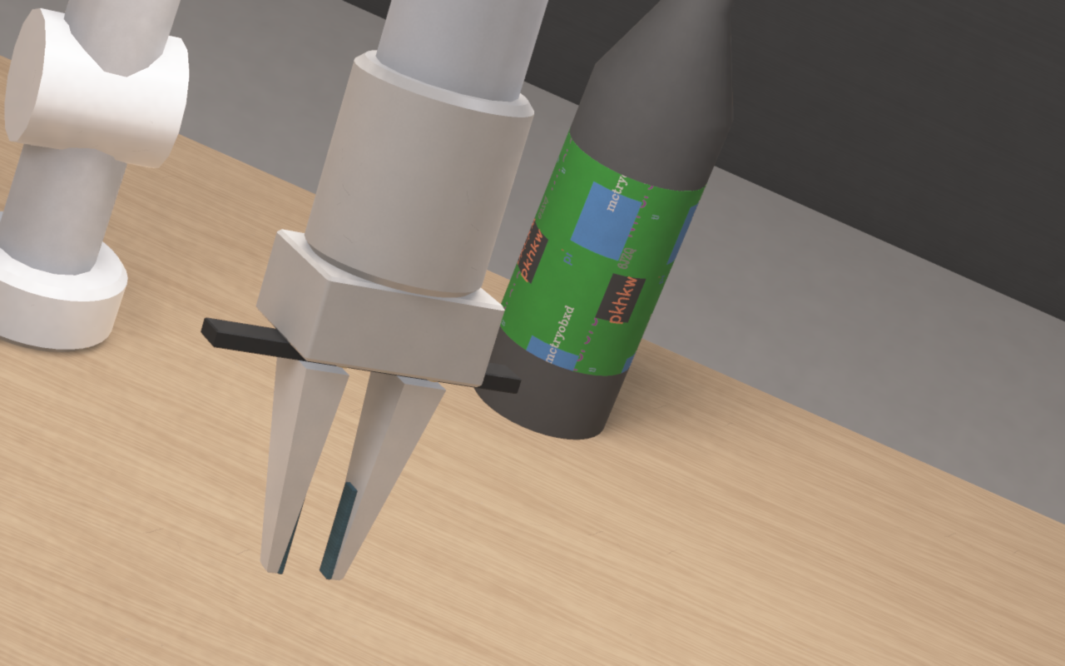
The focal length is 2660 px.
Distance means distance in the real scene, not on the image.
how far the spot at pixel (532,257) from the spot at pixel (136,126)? 23cm
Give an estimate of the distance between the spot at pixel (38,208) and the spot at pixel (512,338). 26cm
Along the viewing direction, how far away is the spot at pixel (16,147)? 148cm
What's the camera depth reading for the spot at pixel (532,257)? 137cm
